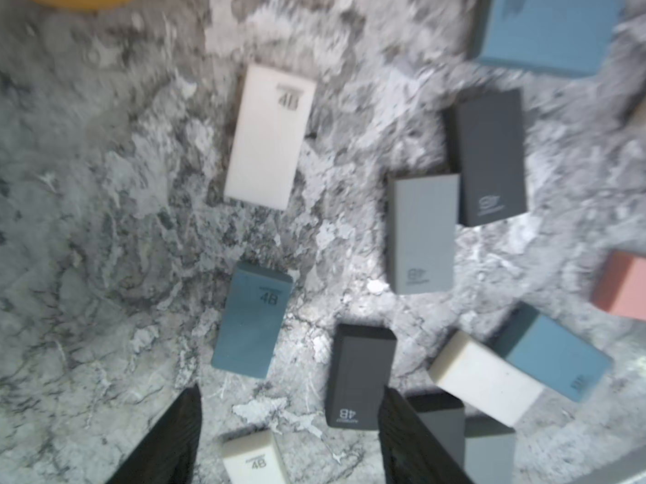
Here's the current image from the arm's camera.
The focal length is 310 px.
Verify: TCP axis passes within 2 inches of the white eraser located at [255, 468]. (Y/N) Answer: N.
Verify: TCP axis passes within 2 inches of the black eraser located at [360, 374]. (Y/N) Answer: Y.
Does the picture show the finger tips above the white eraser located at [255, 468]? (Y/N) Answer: Y.
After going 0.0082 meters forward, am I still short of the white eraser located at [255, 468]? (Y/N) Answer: Y.
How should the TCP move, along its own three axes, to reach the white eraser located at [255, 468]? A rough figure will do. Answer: 1 centimeter left; 7 centimeters down; 2 centimeters forward.
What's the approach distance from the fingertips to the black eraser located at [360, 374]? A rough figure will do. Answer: About 3 centimeters.
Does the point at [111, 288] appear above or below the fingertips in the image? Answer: The point at [111, 288] appears above the fingertips in the image.
